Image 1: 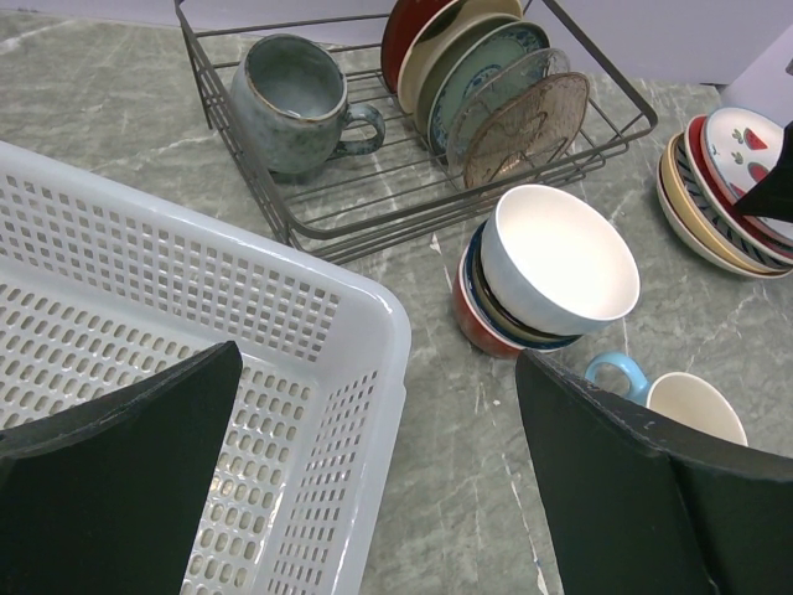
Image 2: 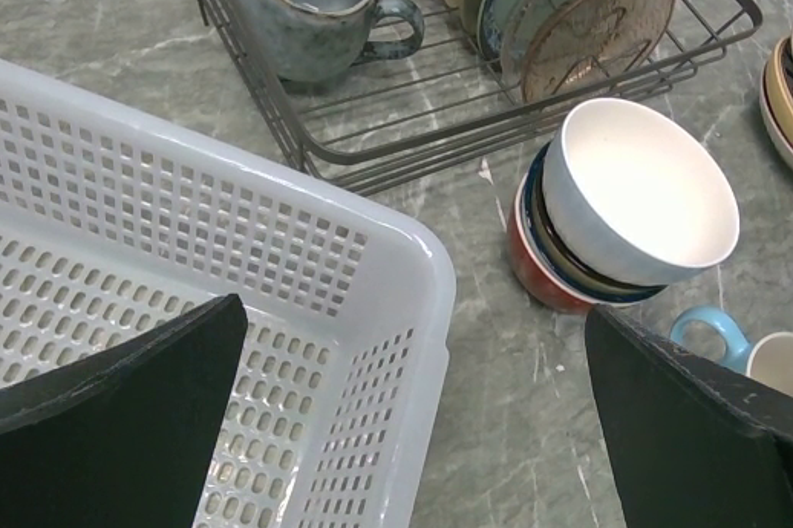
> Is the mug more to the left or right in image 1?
right
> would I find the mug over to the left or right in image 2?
right
